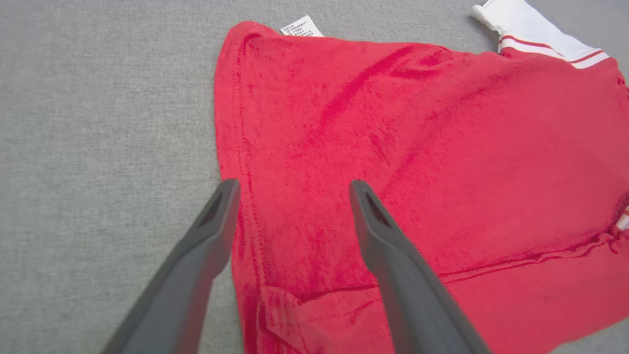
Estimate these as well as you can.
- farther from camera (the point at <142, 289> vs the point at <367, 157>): The point at <367, 157>
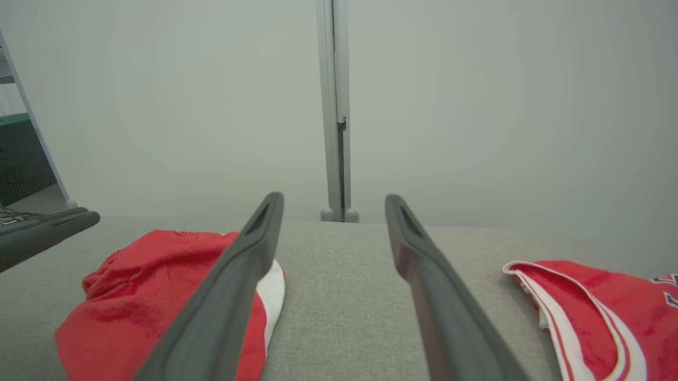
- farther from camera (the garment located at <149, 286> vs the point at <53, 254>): The point at <53, 254>
